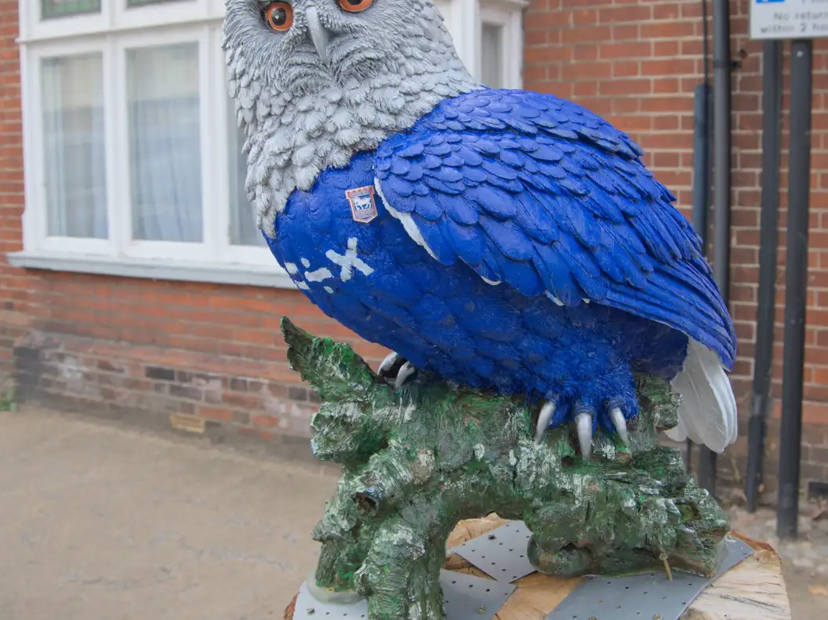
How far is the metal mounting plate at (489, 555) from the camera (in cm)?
226.6
